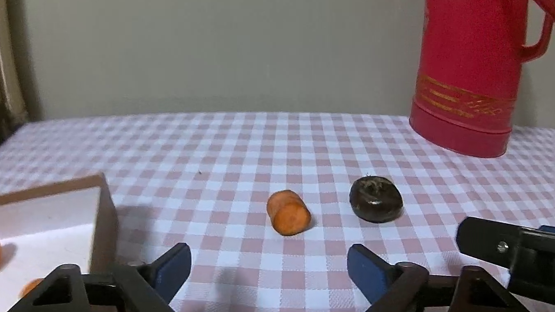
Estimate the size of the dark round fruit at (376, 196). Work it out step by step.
True span: about 3.7 cm
Opposite edges: (376, 175), (376, 223)
Span in pixels = 223 - 175 = 48 px
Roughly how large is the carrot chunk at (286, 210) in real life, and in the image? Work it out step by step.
True span: about 3.4 cm
Opposite edges: (277, 191), (298, 233)
Span in pixels = sqrt((298 - 277)^2 + (233 - 191)^2) = 47 px
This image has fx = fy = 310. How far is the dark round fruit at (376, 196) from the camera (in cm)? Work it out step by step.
Depth = focal length * true span / span in pixels = 310 * 3.7 / 48 = 23.9 cm
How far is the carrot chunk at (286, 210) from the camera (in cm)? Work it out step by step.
Depth = focal length * true span / span in pixels = 310 * 3.4 / 47 = 22.4 cm
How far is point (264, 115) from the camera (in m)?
0.423
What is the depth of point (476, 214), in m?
0.228
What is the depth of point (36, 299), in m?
0.065
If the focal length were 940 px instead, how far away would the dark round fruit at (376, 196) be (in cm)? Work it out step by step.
Depth = focal length * true span / span in pixels = 940 * 3.7 / 48 = 72.5 cm
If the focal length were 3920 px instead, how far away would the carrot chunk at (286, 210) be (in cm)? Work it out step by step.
Depth = focal length * true span / span in pixels = 3920 * 3.4 / 47 = 283.6 cm
